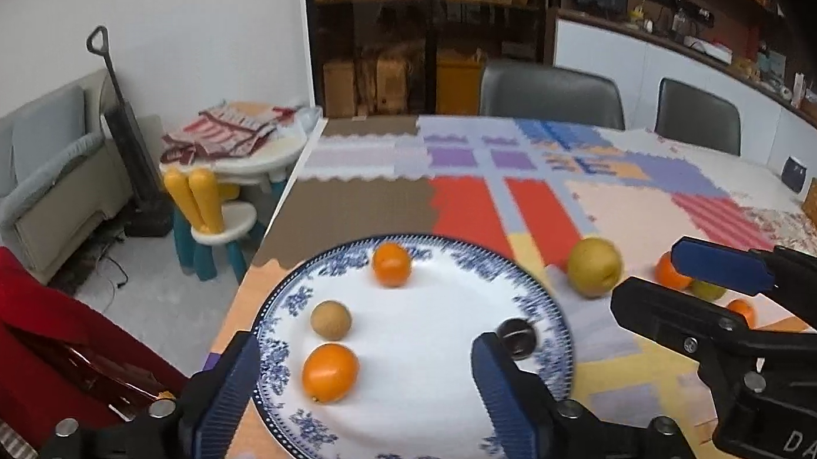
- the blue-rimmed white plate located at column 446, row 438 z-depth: 17.9 centimeters
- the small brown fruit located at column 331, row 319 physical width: 2.8 centimeters
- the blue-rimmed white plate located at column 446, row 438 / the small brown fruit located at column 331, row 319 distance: 10.6 centimeters
